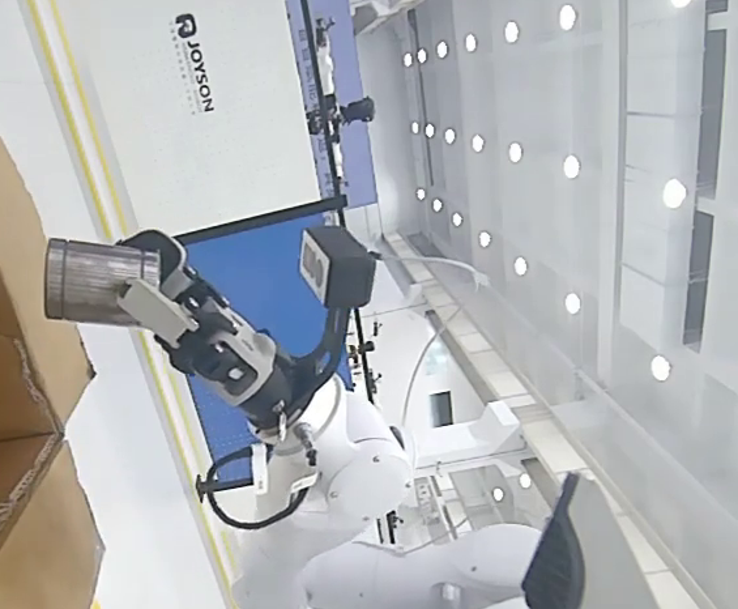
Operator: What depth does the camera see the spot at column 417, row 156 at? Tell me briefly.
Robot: Approximately 8.76 metres.
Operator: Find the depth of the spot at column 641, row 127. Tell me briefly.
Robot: Somewhere near 6.44 metres.
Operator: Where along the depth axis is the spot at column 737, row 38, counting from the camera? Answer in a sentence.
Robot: Its depth is about 5.40 metres.
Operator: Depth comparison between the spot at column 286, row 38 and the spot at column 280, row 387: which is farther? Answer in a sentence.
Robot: The spot at column 286, row 38 is the more distant one.
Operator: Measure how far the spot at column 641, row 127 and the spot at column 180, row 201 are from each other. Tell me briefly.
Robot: Around 4.80 metres, point to point.
